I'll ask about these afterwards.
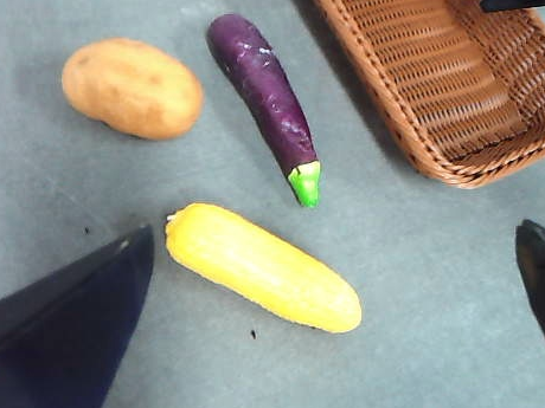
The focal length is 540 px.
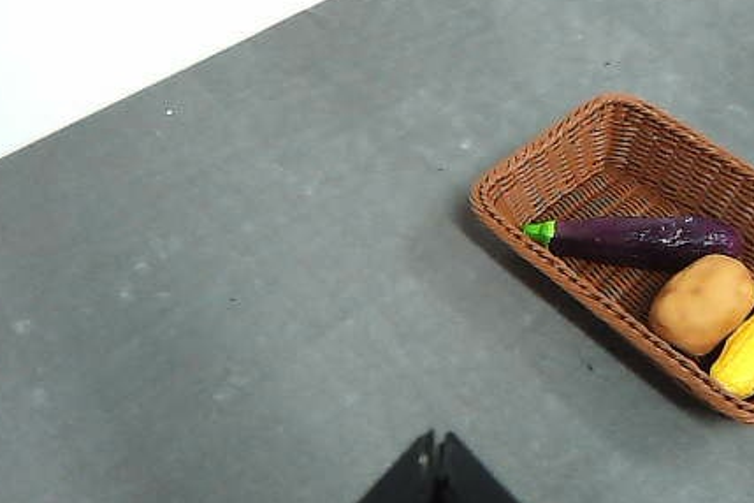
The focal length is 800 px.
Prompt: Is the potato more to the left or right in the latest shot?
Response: Right

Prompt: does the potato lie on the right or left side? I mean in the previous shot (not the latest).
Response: Left

